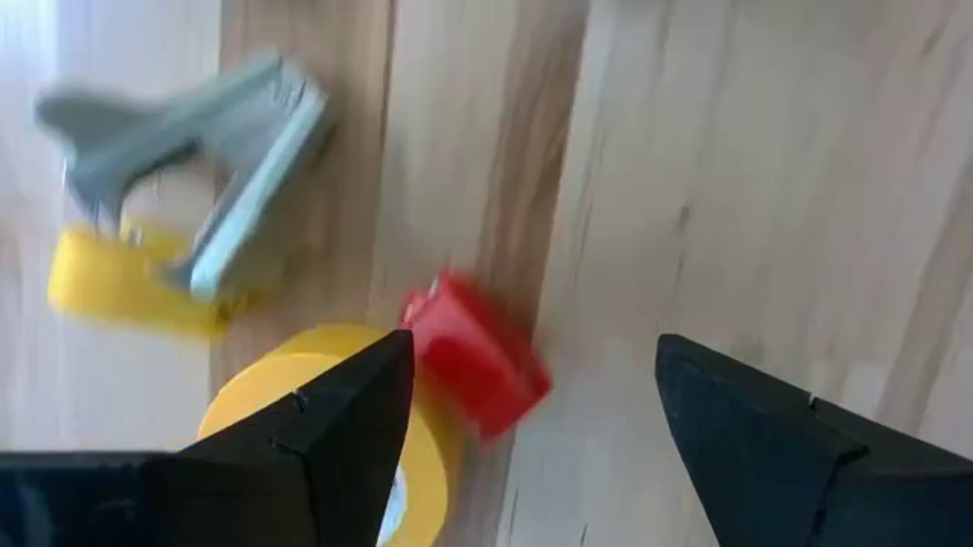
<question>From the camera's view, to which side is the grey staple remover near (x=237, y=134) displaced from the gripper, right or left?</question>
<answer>left</answer>
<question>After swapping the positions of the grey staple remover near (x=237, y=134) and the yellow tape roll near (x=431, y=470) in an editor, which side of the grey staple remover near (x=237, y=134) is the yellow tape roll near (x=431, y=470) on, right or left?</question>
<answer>left</answer>
